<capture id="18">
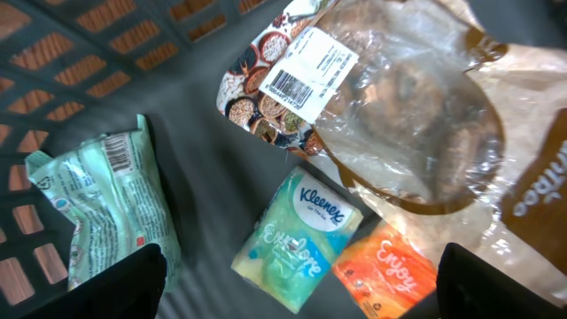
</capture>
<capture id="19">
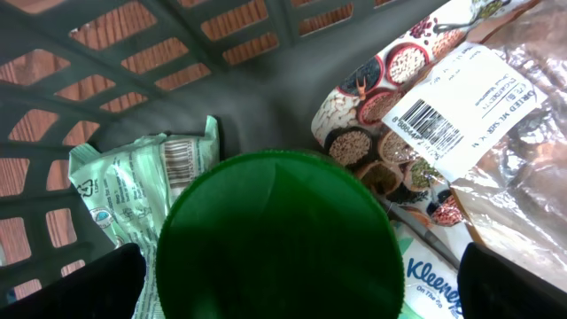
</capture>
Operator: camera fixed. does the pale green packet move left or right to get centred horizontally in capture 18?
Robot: right
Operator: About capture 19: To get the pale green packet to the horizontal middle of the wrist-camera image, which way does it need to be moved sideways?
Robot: right
